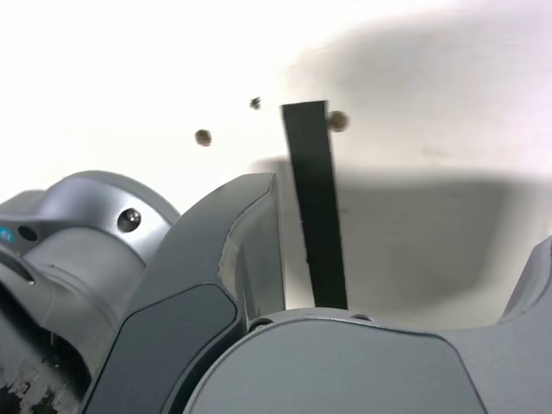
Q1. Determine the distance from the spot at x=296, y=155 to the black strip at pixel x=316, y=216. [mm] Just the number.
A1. 35

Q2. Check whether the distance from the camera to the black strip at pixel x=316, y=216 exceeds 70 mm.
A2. Yes

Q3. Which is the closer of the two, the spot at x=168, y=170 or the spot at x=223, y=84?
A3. spot at x=223, y=84

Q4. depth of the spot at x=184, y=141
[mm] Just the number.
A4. 167

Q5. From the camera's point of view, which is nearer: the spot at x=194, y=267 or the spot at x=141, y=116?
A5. spot at x=194, y=267

